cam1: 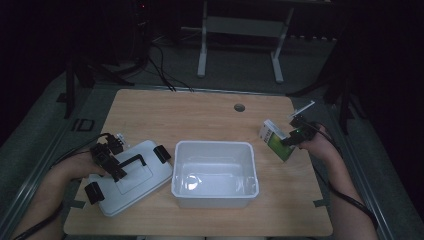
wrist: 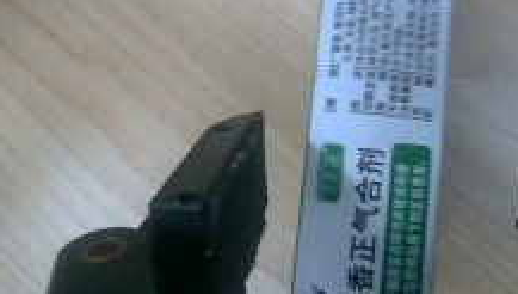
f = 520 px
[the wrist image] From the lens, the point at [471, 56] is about 0.189 m away.
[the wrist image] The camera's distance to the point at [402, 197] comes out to 0.099 m.
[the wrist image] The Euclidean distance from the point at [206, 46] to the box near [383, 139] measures 0.118 m.
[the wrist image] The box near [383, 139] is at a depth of 0.100 m.
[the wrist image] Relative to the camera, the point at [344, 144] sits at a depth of 0.101 m.
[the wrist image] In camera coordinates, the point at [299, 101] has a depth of 0.197 m.
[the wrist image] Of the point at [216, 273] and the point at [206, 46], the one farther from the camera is the point at [206, 46].
